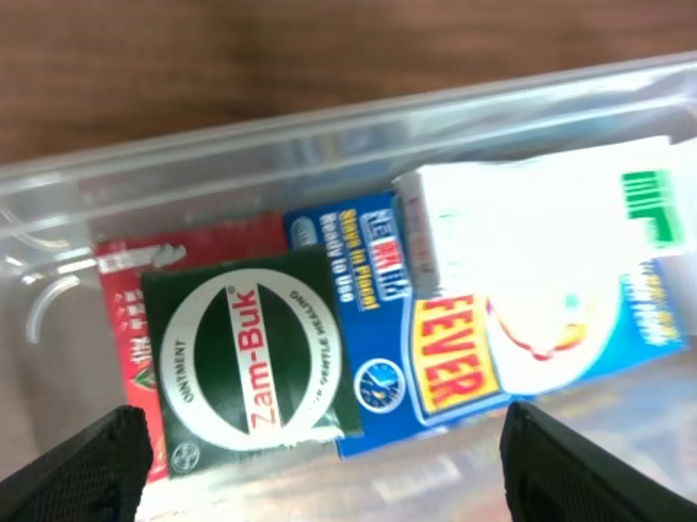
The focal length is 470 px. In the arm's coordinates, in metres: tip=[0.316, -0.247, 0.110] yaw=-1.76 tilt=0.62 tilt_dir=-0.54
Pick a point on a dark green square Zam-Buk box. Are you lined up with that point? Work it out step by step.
Dark green square Zam-Buk box: pixel (257, 398)
Spot straight below the gripper: (269, 388)
Error right in the image ~ -0.003 m
Error up in the image ~ -0.004 m
Image right, in the arm's axes = (cos(yaw), sin(yaw)) = (cos(-1.76), sin(-1.76)) = (-0.188, -0.982)
Image up, in the arm's axes = (-sin(yaw), cos(yaw)) = (0.982, -0.188)
Move = error right * image right + error up * image up = -0.003 * (-0.188, -0.982) + (-0.004) * (0.982, -0.188) = (-0.003, 0.004) m
Goal = tip + move = (0.316, -0.247) + (-0.003, 0.004) = (0.313, -0.243) m
Length of the move = sqrt((-0.003)**2 + 0.004**2) = 0.005 m
Lined up (within 0.02 m)? 0.005 < 0.02, so yes
